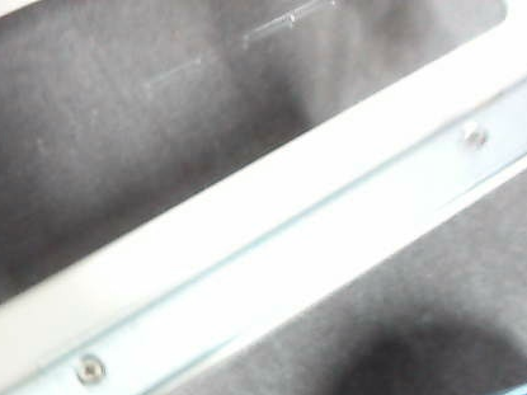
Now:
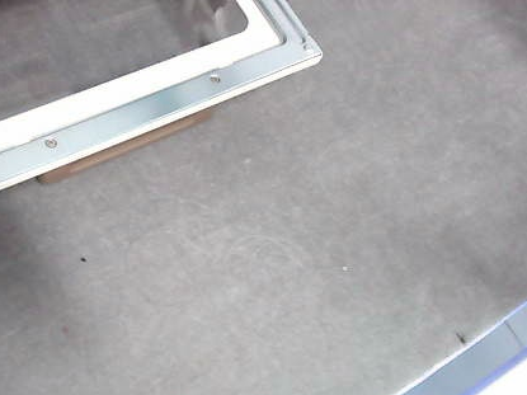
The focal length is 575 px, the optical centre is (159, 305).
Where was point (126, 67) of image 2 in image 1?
[211, 162]
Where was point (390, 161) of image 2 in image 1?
out of view
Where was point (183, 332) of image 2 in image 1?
out of view
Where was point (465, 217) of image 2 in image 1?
out of view
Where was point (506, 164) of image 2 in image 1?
out of view
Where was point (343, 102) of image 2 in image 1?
out of view
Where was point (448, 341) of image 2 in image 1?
out of view
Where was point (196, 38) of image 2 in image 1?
[326, 90]
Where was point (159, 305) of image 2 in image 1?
out of view
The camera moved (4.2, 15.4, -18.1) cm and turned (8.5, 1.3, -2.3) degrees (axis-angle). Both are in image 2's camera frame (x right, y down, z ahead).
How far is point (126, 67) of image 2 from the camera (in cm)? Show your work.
Match in image 1: (211, 162)
Lens distortion: small
Without the rotation = (211, 162) rotated by (-8.5, -1.3, 2.3) degrees = (201, 252)
Disparity in y = 252 - 67 = 185 px
Pixels from centre = 252 - 305 = -53 px
Depth = (focal length · move down - pixels from centre · move ahead) / disparity = (575 · 15.4 - (-53) · (-18.1)) / 185 = (8855 - 959.3) / 185 = 7895.7 / 185 = 42.7 cm
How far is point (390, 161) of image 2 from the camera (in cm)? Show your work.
Match in image 1: out of view, so can't triangulate
Depth ≈ 44.7 cm
